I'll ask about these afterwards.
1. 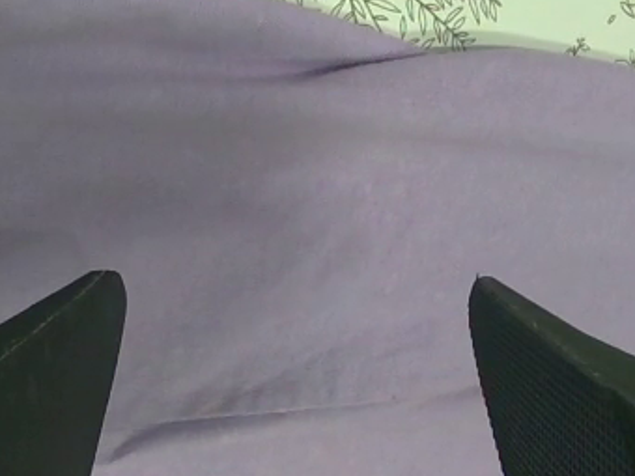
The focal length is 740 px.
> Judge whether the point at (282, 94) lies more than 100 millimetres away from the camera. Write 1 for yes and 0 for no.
1
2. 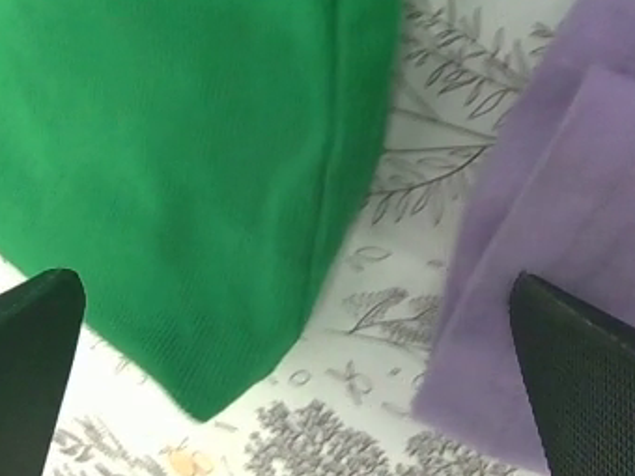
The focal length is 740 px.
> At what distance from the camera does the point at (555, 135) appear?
134 millimetres
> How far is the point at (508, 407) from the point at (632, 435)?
66 millimetres
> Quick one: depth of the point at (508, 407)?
163 millimetres
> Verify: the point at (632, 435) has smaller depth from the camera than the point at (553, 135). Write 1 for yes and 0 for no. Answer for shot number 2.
1
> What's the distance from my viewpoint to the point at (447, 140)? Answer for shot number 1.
203 millimetres
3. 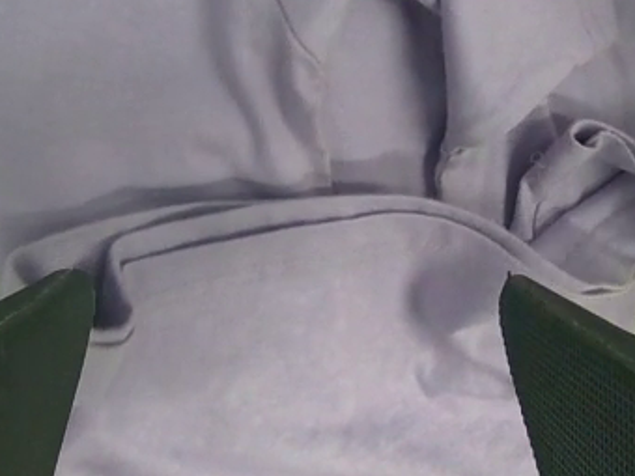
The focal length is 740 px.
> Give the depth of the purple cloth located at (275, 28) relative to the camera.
182 millimetres
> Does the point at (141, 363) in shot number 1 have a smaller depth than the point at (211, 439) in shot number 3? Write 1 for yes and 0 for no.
1
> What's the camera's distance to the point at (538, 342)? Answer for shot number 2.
134 millimetres
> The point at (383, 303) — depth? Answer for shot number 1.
215 millimetres
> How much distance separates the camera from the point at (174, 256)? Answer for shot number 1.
183 millimetres
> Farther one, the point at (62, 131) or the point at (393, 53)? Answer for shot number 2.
the point at (62, 131)
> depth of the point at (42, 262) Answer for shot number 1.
169 millimetres
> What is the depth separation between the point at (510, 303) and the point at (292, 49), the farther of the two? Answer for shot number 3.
40 millimetres
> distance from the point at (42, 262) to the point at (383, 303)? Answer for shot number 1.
96 millimetres
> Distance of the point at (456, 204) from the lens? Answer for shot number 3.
247 millimetres
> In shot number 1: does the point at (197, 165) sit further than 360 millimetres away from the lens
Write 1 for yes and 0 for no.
0
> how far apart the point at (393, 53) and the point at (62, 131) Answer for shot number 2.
97 millimetres
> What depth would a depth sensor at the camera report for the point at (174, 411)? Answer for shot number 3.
221 millimetres
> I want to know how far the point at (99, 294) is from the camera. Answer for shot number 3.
187 millimetres
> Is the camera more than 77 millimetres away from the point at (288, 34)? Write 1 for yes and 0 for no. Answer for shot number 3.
1
